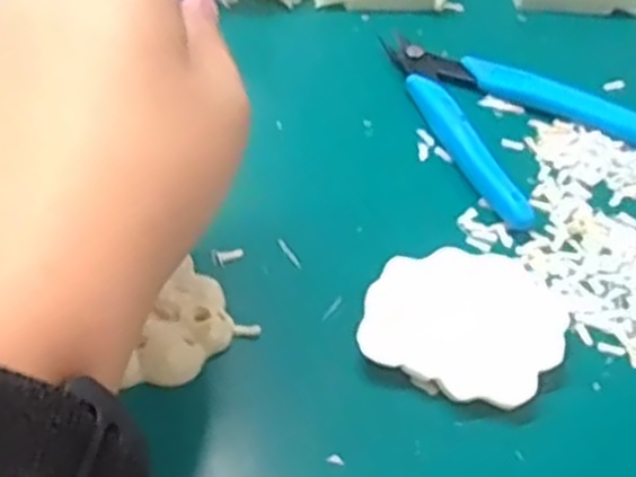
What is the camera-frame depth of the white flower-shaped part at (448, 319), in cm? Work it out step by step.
Edge pixels: (356, 329), (567, 329)
True size across the view ≈ 7.0 cm
Apparent size = 567 - 356 = 211 px
Focal length ≈ 850 px
Depth = focal length · true size / apparent size = 850 · 7.0 / 211 = 28.2 cm
